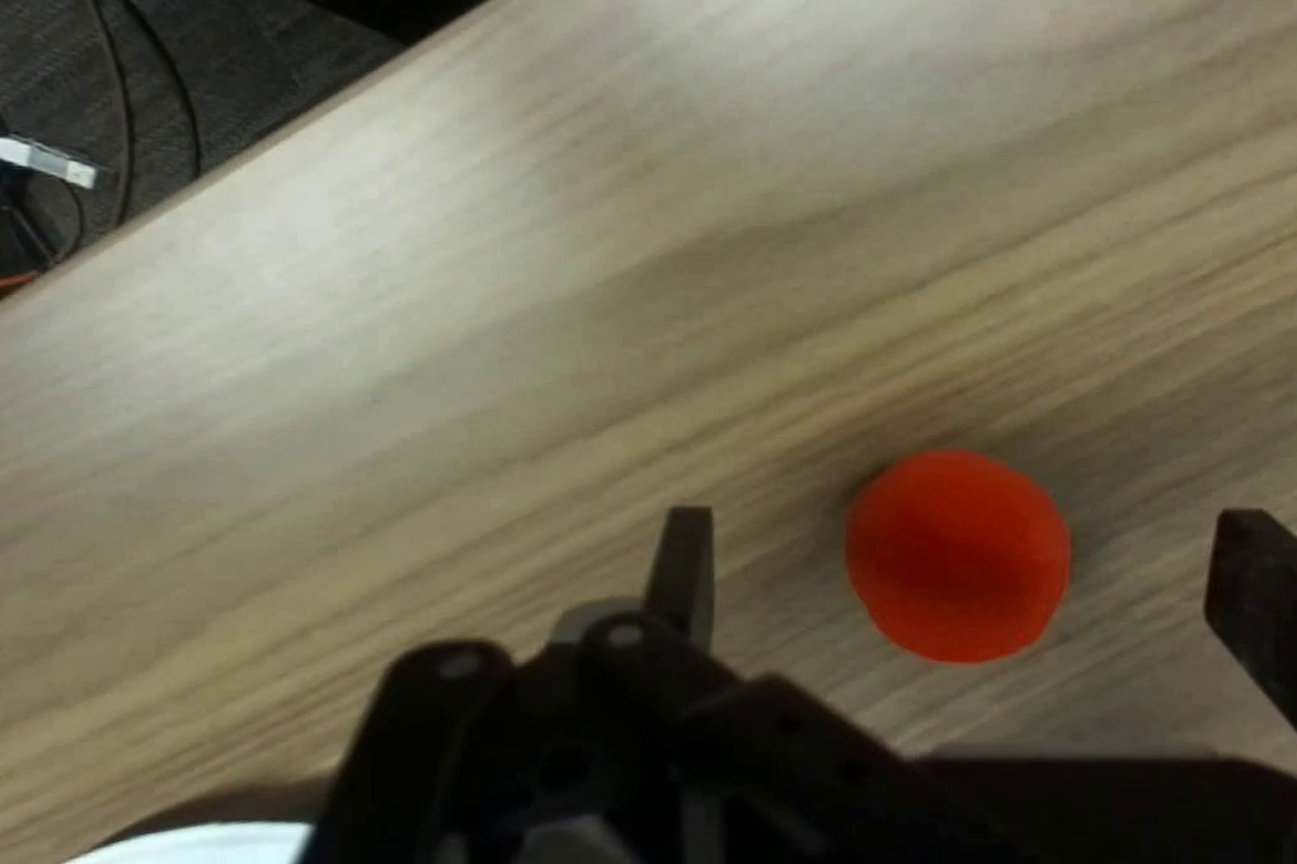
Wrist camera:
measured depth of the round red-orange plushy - 0.171 m
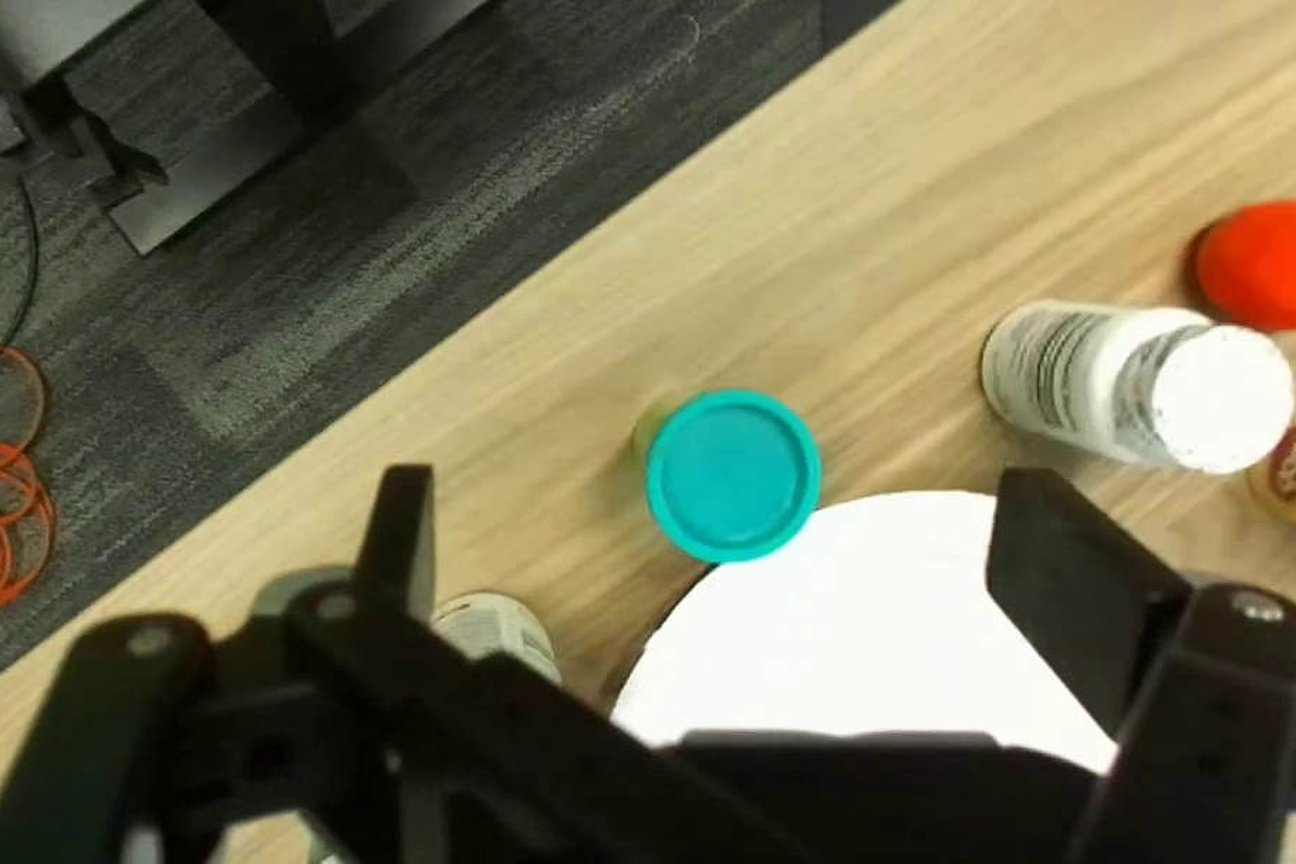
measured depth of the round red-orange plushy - 0.322 m
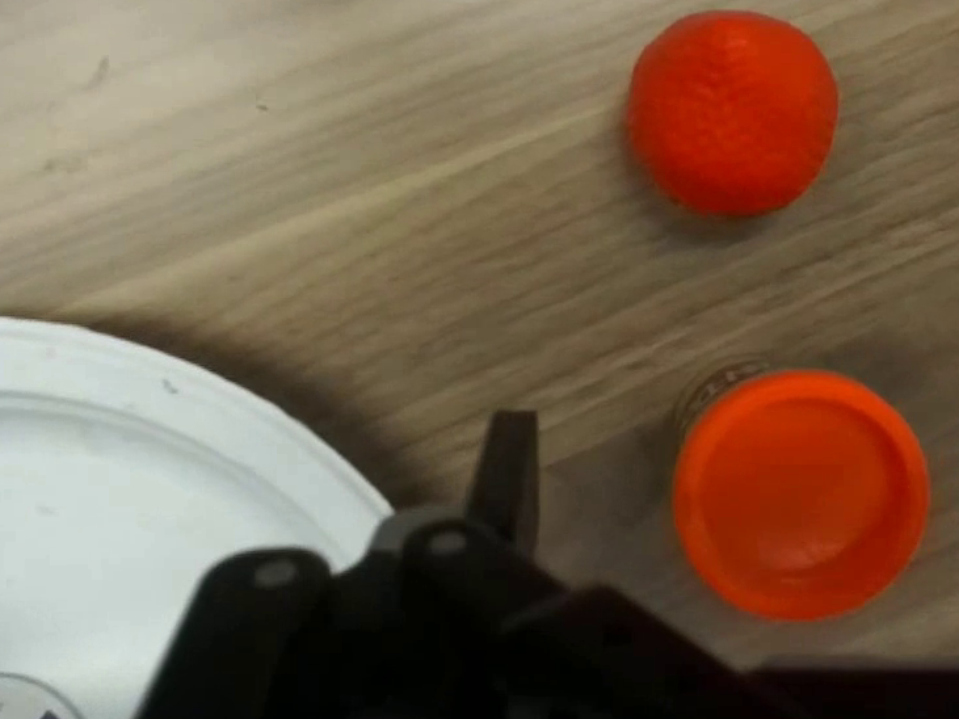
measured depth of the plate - 0.230 m
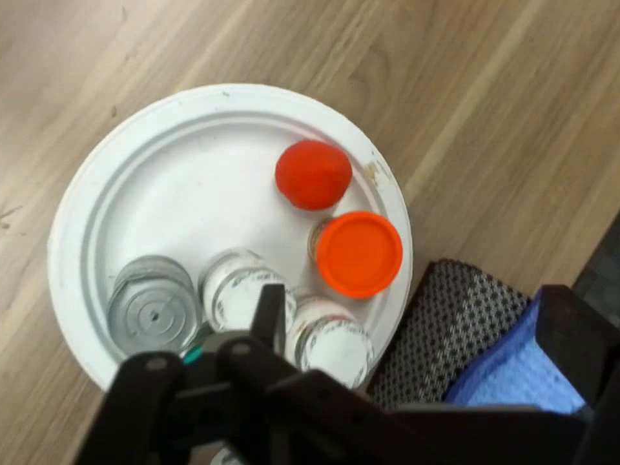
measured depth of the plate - 0.287 m
